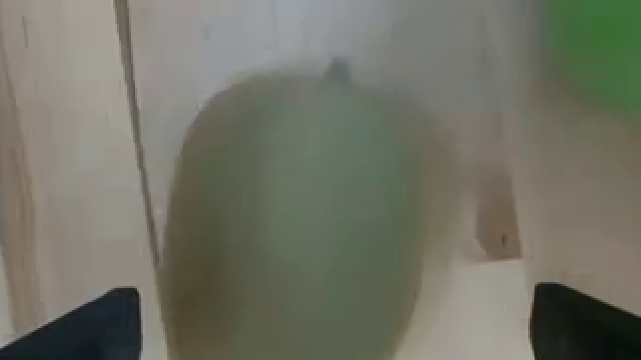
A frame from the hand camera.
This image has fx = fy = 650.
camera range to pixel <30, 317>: 16.9cm
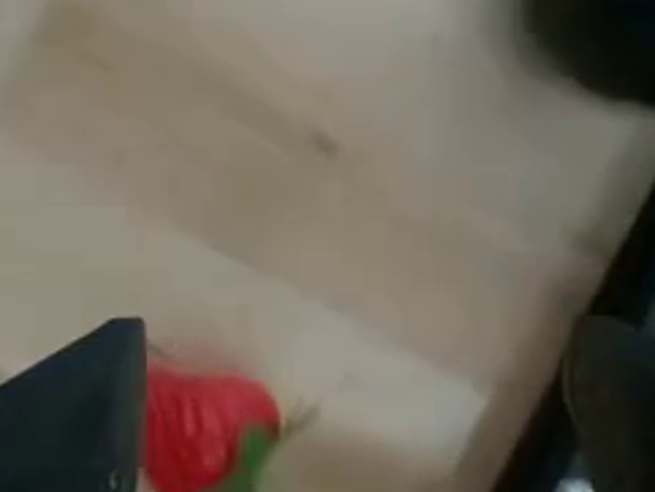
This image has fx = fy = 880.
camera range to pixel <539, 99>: 21.9cm
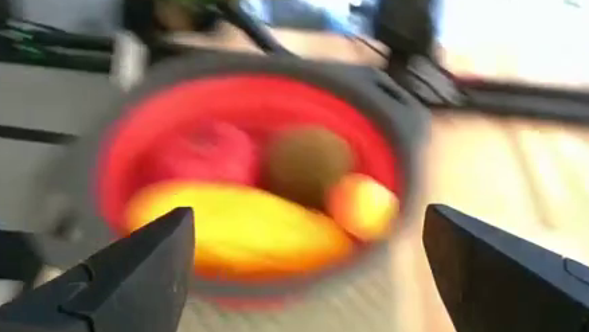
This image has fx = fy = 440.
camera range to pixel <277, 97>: 33.3cm
